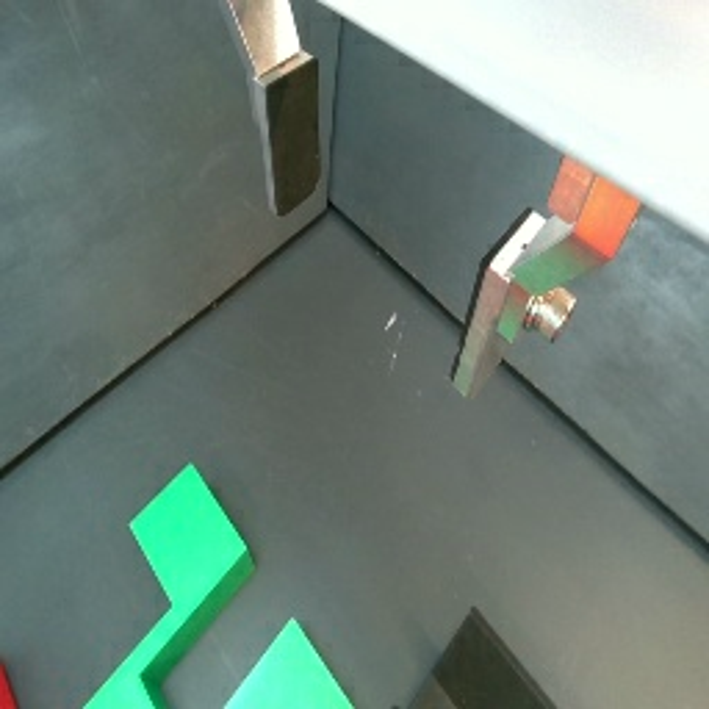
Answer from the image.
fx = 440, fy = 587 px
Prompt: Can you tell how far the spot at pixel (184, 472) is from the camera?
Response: 27.9 centimetres

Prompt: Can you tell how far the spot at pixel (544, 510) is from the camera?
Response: 30.1 centimetres

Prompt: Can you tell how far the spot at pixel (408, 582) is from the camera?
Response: 27.8 centimetres

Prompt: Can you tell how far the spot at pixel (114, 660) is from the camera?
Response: 25.5 centimetres

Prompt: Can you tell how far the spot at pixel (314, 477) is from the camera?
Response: 31.0 centimetres

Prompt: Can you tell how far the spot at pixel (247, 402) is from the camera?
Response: 33.8 centimetres

